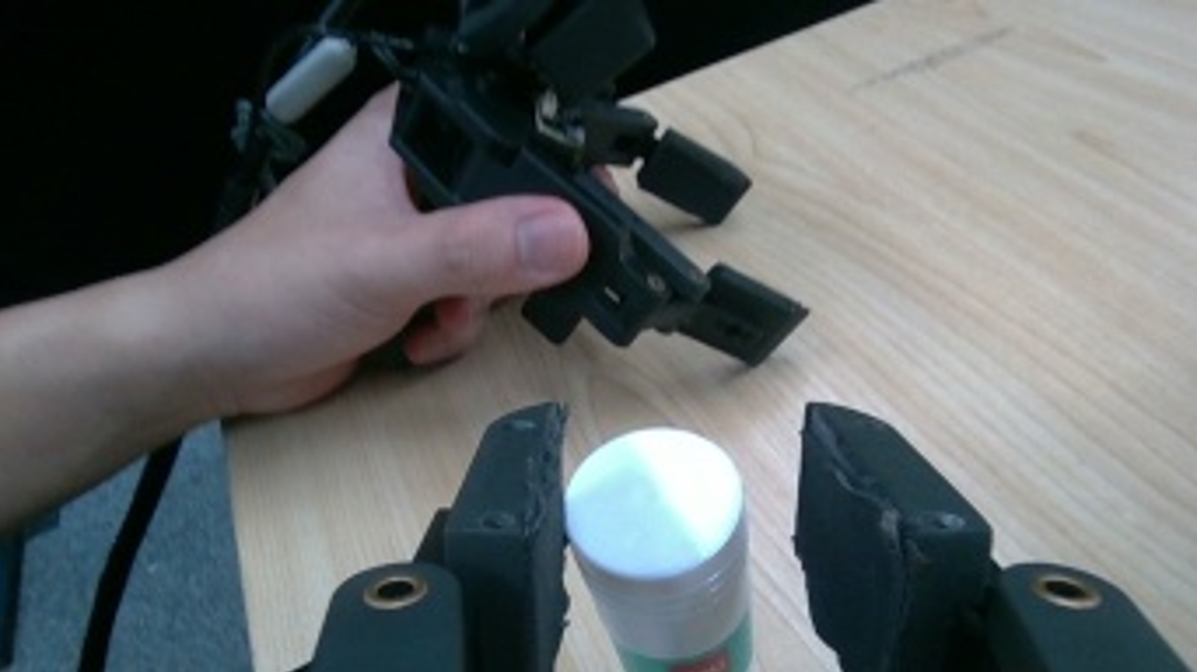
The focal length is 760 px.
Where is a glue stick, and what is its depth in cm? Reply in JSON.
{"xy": [656, 512], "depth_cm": 10.6}
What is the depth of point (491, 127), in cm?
19.4
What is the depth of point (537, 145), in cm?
20.2
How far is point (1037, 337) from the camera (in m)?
0.237
